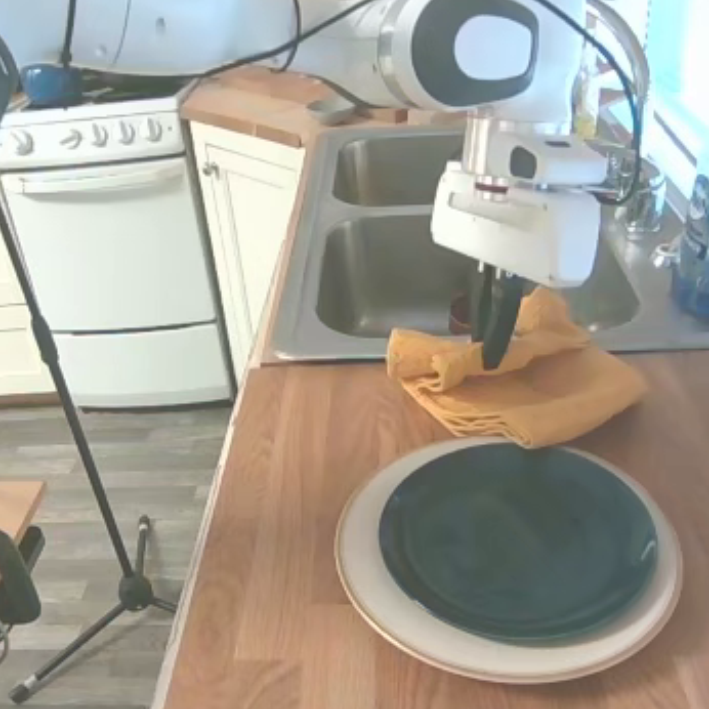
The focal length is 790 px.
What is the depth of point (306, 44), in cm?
64.9
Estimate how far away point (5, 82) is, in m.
0.448
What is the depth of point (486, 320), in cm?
72.7
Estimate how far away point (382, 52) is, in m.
0.615
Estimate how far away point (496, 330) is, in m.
0.721
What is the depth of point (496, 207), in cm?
69.3
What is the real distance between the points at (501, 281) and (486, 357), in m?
0.074
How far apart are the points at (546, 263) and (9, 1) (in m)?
0.422
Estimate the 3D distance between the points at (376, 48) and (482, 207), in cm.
17.6
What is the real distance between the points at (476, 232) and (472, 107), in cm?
14.0
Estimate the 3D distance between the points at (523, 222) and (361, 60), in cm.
18.8
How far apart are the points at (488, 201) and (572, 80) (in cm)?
11.9
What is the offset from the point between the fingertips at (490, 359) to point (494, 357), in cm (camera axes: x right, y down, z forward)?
0.2, -0.2, -0.9
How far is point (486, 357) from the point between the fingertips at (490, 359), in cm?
1.4
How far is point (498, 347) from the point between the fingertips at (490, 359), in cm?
1.8
